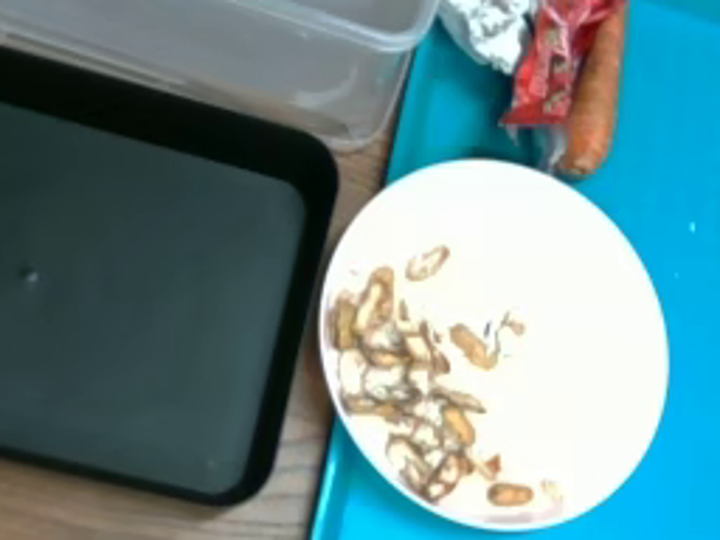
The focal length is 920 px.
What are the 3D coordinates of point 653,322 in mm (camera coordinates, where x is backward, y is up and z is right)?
(-475, -28, 153)

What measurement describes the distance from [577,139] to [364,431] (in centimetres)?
20.0

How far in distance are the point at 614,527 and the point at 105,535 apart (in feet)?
0.831

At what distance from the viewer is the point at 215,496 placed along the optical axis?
42.3 centimetres

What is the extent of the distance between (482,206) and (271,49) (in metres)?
0.131

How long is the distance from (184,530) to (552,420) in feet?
0.619

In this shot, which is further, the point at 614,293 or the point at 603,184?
the point at 603,184

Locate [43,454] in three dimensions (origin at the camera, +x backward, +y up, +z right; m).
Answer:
(-0.417, -0.086, -0.147)

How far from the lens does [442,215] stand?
46.8cm

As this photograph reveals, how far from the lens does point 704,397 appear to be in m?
0.493

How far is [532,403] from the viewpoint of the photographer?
45.6 centimetres

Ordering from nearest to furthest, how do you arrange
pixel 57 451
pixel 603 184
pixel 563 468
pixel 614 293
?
pixel 57 451, pixel 563 468, pixel 614 293, pixel 603 184

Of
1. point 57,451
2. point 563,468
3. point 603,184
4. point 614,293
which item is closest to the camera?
point 57,451

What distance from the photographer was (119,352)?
43.9 centimetres

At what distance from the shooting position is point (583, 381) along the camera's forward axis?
18.33 inches

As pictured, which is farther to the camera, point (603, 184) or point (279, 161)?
point (603, 184)

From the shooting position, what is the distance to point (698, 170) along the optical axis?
536mm

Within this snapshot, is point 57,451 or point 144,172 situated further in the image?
point 144,172

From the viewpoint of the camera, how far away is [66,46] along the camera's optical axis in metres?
0.479

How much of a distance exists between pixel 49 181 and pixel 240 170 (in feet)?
0.312

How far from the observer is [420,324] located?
450 millimetres

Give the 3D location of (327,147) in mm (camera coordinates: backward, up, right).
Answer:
(-459, 59, -16)

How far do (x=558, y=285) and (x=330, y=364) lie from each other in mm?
132
